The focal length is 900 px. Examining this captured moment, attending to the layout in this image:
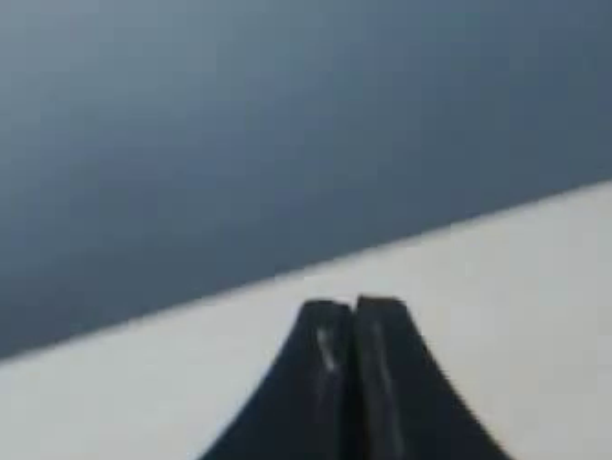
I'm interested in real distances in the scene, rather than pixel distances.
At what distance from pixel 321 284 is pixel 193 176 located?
19.2 centimetres

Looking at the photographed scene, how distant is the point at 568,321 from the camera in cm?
56.2

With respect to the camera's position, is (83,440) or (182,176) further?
(182,176)

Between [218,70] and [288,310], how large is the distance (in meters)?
0.239

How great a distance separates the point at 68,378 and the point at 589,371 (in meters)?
0.413

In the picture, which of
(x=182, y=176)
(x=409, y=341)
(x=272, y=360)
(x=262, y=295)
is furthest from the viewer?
(x=182, y=176)

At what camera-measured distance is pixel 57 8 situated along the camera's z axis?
0.791 m

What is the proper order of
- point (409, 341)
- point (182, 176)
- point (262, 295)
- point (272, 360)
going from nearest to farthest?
point (409, 341) → point (272, 360) → point (262, 295) → point (182, 176)

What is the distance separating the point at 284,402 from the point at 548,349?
1.580 ft

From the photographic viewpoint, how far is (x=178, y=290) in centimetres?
88.9

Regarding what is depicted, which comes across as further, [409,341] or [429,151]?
[429,151]

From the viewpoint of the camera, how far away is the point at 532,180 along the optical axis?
83.8 centimetres

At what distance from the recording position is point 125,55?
0.807 meters

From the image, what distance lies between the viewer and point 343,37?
0.795 m

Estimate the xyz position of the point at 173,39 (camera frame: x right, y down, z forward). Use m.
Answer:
(-0.119, -0.170, 0.800)

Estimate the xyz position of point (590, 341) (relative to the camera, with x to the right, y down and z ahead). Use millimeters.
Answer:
(169, 66, 538)

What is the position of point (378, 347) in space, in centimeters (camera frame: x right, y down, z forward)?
(0.8, 1.3, 10.2)

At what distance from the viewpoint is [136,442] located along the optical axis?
627 millimetres

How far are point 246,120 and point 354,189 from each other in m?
0.120

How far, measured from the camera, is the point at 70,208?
861mm

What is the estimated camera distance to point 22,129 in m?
0.834

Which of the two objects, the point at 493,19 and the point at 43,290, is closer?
the point at 493,19

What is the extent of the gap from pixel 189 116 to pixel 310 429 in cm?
75.8
